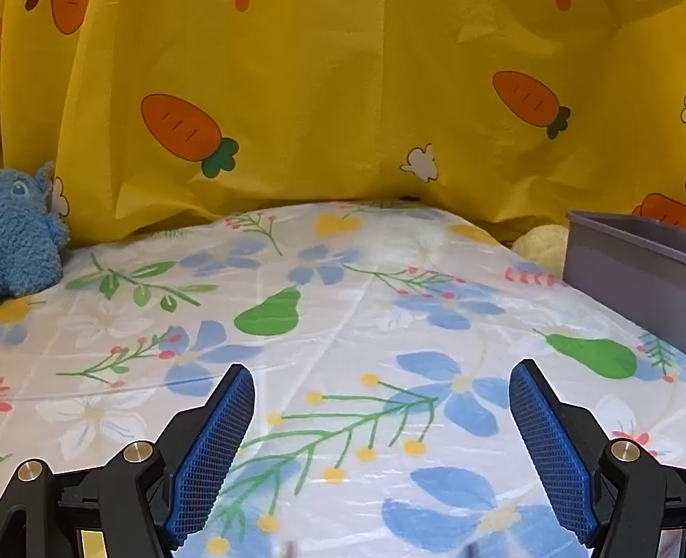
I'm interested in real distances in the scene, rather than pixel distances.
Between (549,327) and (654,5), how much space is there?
1.978 feet

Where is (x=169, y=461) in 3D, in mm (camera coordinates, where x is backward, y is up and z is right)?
(-76, -39, -38)

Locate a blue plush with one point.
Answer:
(5,240)

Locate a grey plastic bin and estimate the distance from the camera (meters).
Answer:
(659, 281), 0.301 meters

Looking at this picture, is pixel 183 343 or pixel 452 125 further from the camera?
pixel 452 125

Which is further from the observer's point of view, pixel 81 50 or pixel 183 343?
pixel 81 50

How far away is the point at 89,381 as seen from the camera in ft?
0.919

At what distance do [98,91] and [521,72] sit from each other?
25.00 inches

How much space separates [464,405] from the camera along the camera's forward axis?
0.261 metres

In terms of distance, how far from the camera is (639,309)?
1.071 feet

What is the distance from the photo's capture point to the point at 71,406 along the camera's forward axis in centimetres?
25.1

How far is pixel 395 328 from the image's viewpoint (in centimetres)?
35.4

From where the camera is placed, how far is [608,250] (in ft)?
1.169

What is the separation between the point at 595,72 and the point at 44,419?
0.889 meters

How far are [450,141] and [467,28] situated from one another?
0.200 m

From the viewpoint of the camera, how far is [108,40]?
1.219ft

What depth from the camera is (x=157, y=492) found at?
69 mm

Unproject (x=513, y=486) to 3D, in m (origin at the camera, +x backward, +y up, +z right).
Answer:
(-0.196, -0.117, 0.092)

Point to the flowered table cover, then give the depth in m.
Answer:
(320, 322), 0.364 m
